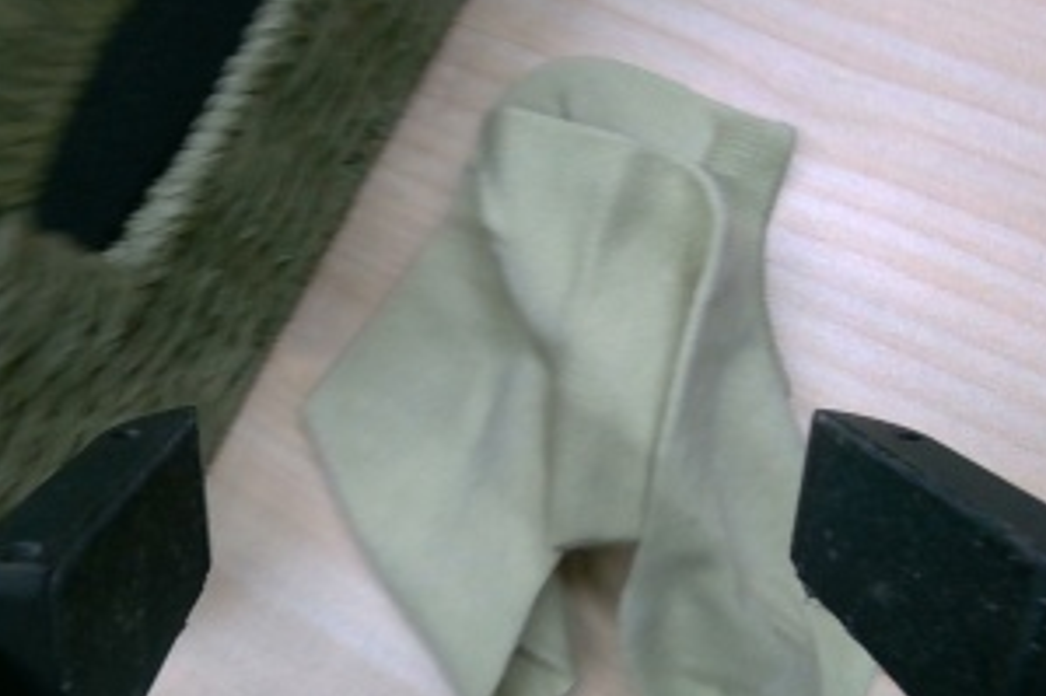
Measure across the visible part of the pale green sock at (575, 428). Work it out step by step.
Actual size ≈ 11.2 cm
Opposite edges: (323, 466), (790, 396)
Apparent size = sqrt((790 - 323)^2 + (466 - 396)^2) = 472 px
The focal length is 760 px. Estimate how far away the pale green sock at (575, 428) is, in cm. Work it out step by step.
Depth = focal length * actual size / apparent size = 760 * 11.2 / 472 = 18.0 cm
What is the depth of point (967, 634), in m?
0.070
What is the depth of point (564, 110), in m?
0.188
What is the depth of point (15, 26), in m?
0.086
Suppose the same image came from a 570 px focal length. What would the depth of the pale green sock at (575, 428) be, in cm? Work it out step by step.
Depth = focal length * actual size / apparent size = 570 * 11.2 / 472 = 13.5 cm
